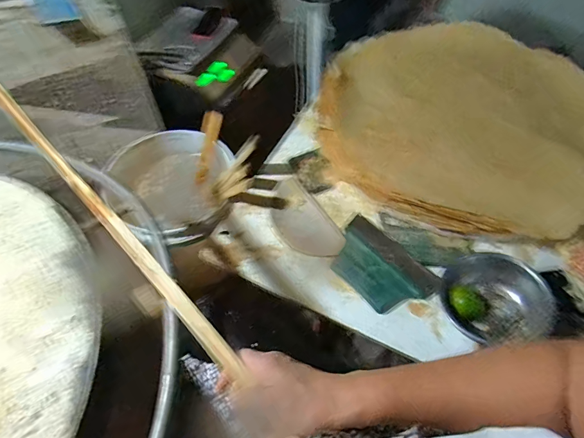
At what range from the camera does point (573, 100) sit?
834mm

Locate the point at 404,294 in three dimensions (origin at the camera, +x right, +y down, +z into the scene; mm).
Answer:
(198, 133, 649)

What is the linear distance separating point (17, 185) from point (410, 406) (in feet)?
2.04

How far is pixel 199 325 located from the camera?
14.67 inches

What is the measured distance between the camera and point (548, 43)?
217.2 cm

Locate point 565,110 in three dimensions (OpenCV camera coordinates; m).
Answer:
(0.634, -0.253, 0.844)

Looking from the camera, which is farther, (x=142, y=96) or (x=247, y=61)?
(x=247, y=61)

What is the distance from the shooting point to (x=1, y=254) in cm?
51.7

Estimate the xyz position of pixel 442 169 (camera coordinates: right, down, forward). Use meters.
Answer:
(0.307, -0.100, 0.750)

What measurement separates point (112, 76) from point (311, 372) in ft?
2.58

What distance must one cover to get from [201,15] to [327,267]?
1.13 metres

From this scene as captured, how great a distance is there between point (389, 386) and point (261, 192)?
519mm

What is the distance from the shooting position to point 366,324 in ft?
2.06

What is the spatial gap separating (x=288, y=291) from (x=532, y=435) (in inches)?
18.85

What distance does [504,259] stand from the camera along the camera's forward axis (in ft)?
2.08

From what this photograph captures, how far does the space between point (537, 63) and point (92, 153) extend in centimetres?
111.5

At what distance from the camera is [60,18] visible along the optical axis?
0.73 meters

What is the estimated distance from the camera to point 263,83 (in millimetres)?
1366

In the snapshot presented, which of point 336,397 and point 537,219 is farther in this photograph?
point 537,219

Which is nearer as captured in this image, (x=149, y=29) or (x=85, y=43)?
(x=85, y=43)

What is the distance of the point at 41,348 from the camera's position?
44.9cm

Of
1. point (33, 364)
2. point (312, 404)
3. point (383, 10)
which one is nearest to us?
point (312, 404)

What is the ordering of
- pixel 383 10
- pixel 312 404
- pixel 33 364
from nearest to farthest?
pixel 312 404
pixel 33 364
pixel 383 10
